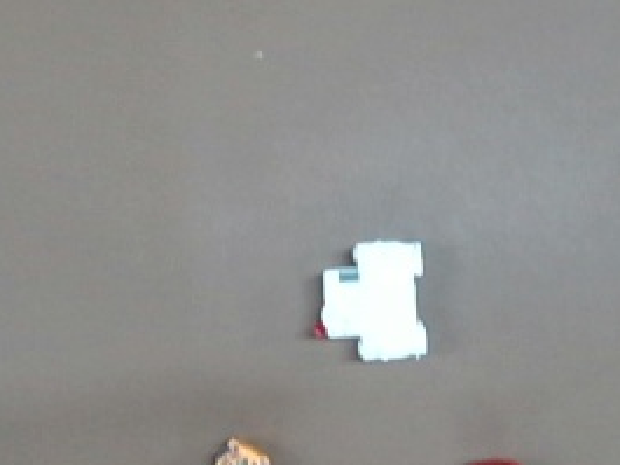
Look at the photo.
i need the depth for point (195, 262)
~25.0 inches
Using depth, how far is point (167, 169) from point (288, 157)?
~3.3 inches
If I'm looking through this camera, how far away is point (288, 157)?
~25.1 inches
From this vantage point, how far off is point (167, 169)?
~25.1 inches
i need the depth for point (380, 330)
~23.6 inches
